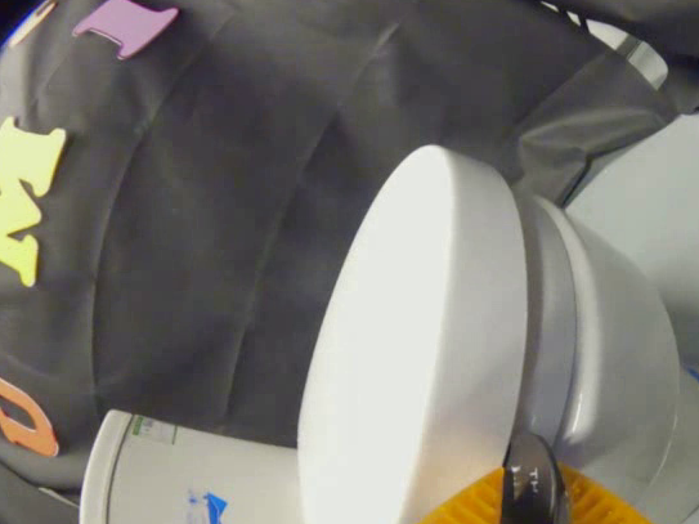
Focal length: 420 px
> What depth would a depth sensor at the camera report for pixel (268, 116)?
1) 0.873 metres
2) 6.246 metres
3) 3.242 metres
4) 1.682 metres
1
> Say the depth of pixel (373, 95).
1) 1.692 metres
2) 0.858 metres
2
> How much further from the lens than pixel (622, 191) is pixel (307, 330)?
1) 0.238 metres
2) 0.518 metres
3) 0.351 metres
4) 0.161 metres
3
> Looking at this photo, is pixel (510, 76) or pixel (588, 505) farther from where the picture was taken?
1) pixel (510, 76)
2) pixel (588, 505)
1
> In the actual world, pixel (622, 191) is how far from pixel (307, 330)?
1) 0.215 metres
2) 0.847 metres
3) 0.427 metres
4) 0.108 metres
2
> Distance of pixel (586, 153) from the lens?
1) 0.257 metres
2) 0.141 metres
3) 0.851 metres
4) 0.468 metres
3
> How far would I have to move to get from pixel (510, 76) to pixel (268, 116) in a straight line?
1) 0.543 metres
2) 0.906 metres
1
